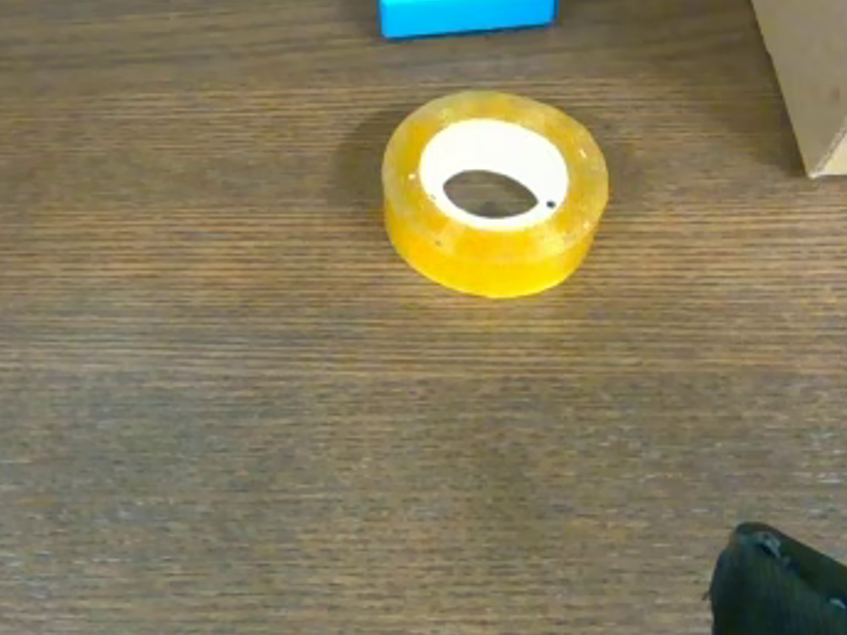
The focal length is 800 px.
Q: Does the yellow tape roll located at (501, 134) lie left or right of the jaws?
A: right
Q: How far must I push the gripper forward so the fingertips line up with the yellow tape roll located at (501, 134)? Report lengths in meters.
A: 0.137 meters
